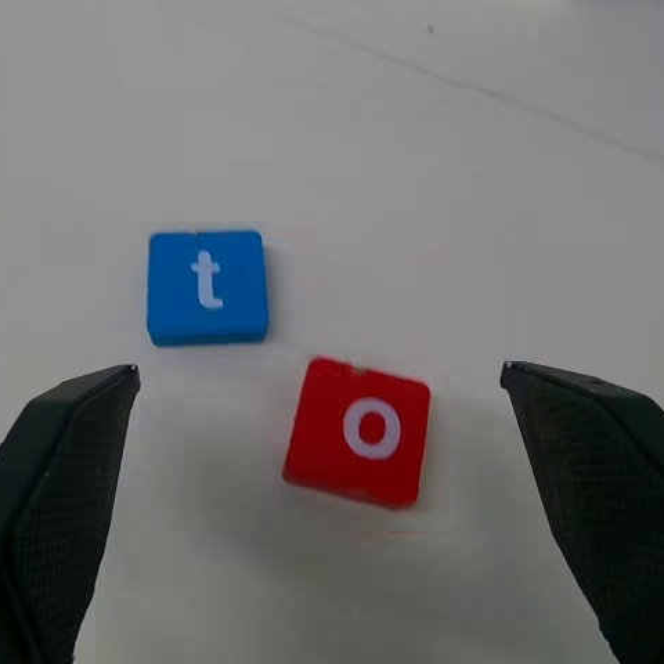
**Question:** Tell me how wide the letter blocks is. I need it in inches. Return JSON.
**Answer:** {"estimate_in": 1.2}

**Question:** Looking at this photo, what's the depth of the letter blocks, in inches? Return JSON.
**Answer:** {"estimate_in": 5.1}

